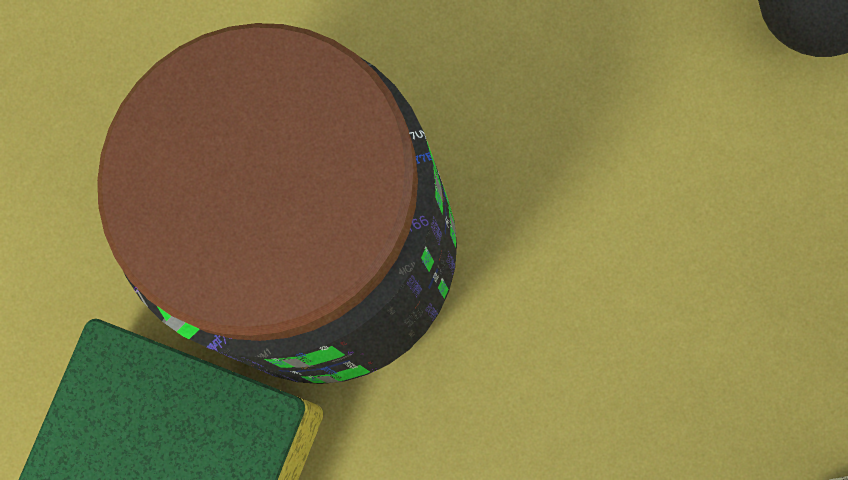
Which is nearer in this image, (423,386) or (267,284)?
(267,284)

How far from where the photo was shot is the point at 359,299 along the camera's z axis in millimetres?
326

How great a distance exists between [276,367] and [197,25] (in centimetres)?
14.6

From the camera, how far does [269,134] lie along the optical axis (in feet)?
1.075

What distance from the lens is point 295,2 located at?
449mm

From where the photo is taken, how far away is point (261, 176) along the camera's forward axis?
32.6cm

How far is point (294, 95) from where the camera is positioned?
329mm

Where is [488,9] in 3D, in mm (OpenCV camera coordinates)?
(22, -80, 441)

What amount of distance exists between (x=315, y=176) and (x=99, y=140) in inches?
5.91

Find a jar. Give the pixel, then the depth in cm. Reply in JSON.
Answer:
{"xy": [278, 204], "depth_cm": 32.4}

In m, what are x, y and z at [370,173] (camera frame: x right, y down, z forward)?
(-0.014, -0.017, 0.323)

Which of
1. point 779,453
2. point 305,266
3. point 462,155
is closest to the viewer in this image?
point 305,266

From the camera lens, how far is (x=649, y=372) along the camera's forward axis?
41.1 cm

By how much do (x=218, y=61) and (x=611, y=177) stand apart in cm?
15.0

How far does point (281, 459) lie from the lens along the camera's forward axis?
380 millimetres

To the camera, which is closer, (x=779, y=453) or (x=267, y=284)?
(x=267, y=284)

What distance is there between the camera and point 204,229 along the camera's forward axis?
1.064ft

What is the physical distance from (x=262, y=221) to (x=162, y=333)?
0.122 meters
